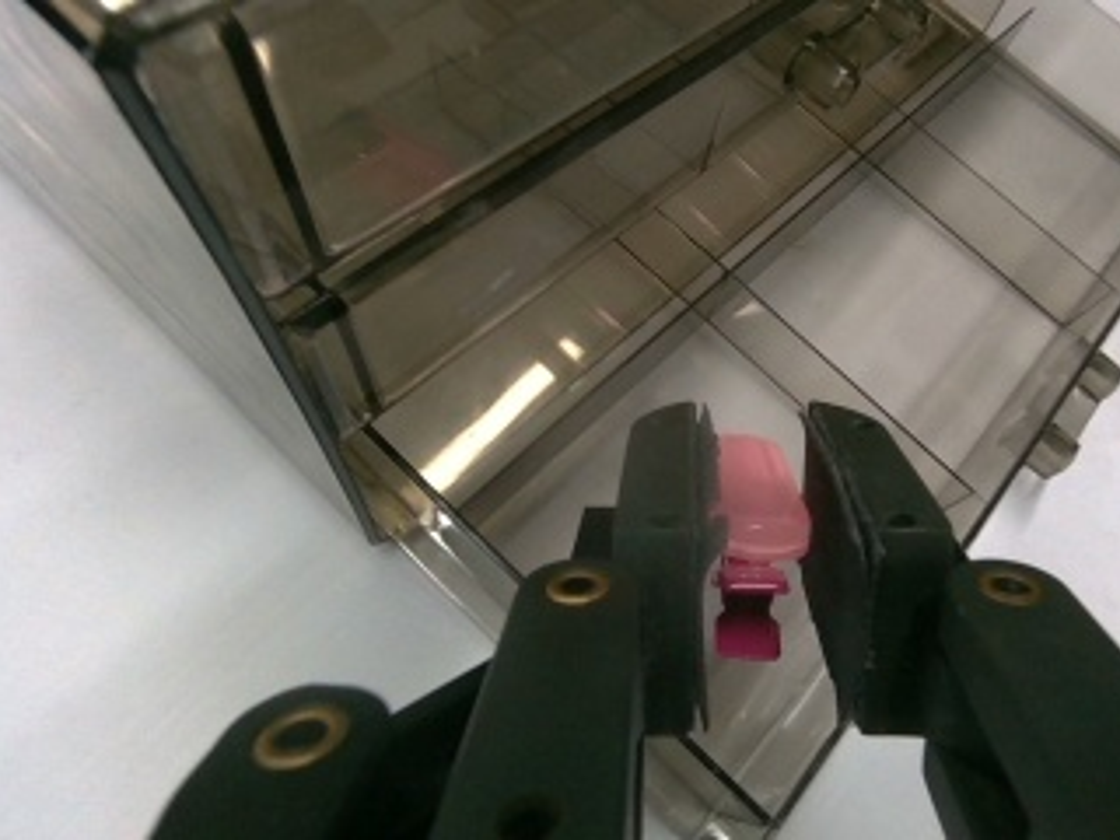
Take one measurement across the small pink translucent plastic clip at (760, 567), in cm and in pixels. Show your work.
Physical size ≈ 2.7 cm
Edges: (756, 660), (767, 443)
Size in pixels = √((767 − 756)² + (660 − 443)²) = 217 px
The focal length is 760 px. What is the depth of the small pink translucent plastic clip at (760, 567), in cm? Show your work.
Distance from the camera = focal length × physical size ÷ size in pixels = 760 × 2.7 ÷ 217 = 9.5 cm
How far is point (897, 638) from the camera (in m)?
0.075
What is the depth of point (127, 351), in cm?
14.1
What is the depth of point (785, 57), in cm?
13.1
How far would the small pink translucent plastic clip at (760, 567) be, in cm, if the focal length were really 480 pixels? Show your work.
Distance from the camera = focal length × physical size ÷ size in pixels = 480 × 2.7 ÷ 217 = 6.0 cm
